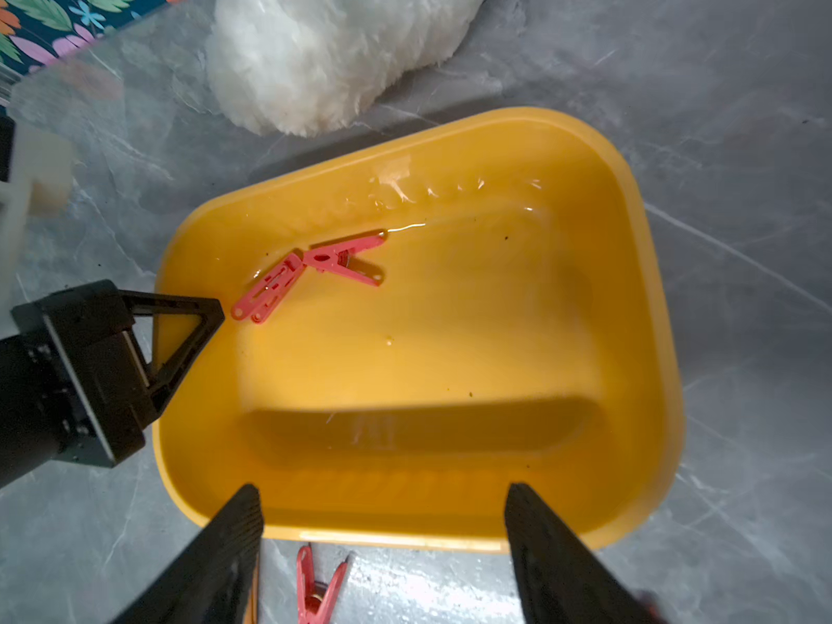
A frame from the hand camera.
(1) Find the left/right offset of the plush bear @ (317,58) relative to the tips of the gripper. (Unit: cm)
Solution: 2.6 centimetres to the left.
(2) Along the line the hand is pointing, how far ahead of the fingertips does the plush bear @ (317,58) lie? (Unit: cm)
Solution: 13.2 centimetres.
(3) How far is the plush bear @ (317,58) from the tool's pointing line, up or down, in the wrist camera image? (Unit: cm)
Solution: 11.1 centimetres up.
